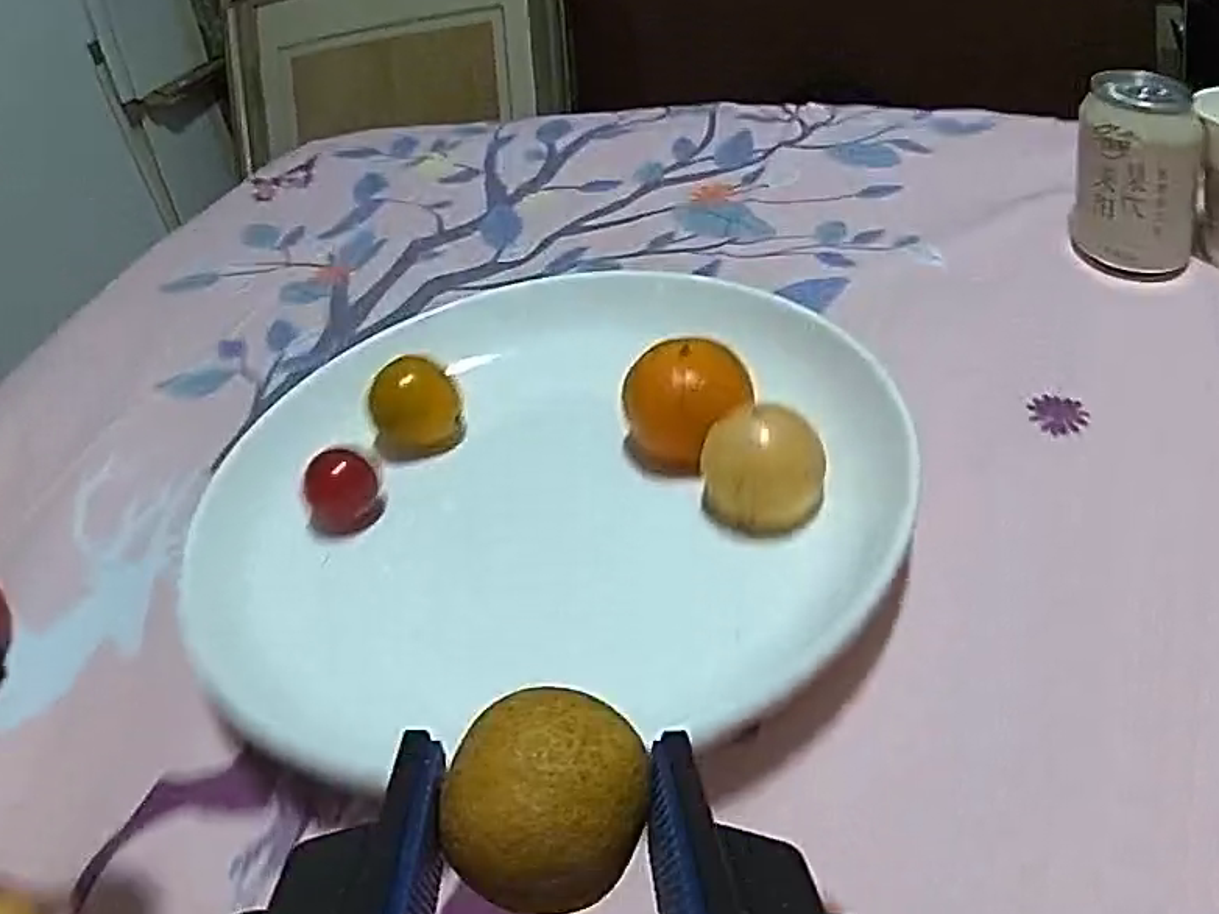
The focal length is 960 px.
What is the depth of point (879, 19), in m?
1.123
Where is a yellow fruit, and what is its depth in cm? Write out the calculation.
Pixel: (546, 782)
Opposite edges: (504, 909), (584, 694)
Span in the image = sqrt((584 - 504)**2 + (909 - 694)**2) = 229 px
Real span ~ 2.9 cm
Distance = focal length * real span / span in the image = 960 * 2.9 / 229 = 12.2 cm
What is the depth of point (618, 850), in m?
0.114
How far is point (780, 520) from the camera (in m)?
0.310
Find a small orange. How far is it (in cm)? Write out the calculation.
Pixel: (685, 381)
Opposite edges: (636, 451), (722, 345)
Span in the image = sqrt((722 - 636)**2 + (451 - 345)**2) = 136 px
Real span ~ 4.9 cm
Distance = focal length * real span / span in the image = 960 * 4.9 / 136 = 34.6 cm
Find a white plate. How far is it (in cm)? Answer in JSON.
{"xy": [521, 557], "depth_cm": 33.8}
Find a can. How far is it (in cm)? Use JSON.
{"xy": [1135, 205], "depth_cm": 37.6}
